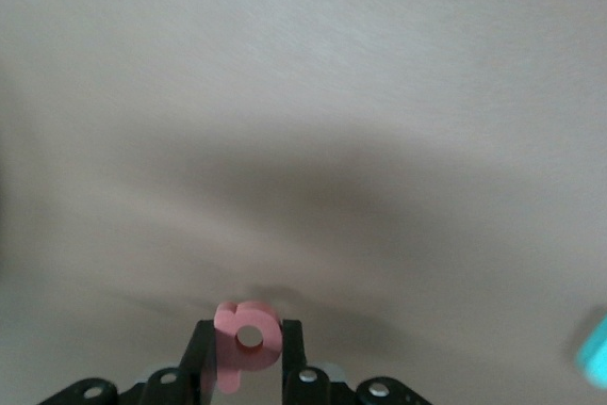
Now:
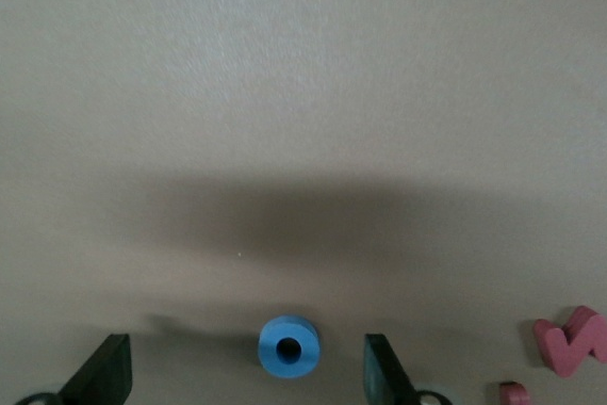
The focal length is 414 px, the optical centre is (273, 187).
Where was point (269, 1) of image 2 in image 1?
[551, 260]
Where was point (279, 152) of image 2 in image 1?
[520, 374]
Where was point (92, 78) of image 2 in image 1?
[377, 287]
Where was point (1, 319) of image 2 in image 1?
out of view
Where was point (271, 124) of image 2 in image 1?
[520, 351]
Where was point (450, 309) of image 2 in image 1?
out of view
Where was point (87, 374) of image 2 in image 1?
on the gripper
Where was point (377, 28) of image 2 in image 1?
out of view
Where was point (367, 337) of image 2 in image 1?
on the gripper
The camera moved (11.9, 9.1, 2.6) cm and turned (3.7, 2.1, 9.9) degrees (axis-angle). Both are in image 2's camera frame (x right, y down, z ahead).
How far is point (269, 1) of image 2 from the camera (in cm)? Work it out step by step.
In image 1: (551, 260)
Lens distortion: small
With the camera's turn undone = (551, 260) rotated by (-3.7, -2.1, -9.9) degrees = (543, 238)
Shift in x = 543 − 269 = 274 px
Pixels from centre = 543 − 273 = 270 px
Depth = (focal length × move right − pixels from centre × move ahead) / shift = (414 × 11.9 − 270 × 2.6) / 274 = (4926.6 − 702) / 274 = 4224.6 / 274 = 15.4 cm
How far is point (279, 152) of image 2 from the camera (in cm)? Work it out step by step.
In image 1: (520, 374)
Lens distortion: small
With the camera's turn undone = (520, 374) rotated by (-3.7, -2.1, -9.9) degrees = (537, 357)
Shift in x = 537 − 279 = 258 px
Pixels from centre = 537 − 273 = 264 px
Depth = (focal length × move right − pixels from centre × move ahead) / shift = (414 × 11.9 − 264 × 2.6) / 258 = (4926.6 − 686.4) / 258 = 4240.2 / 258 = 16.4 cm
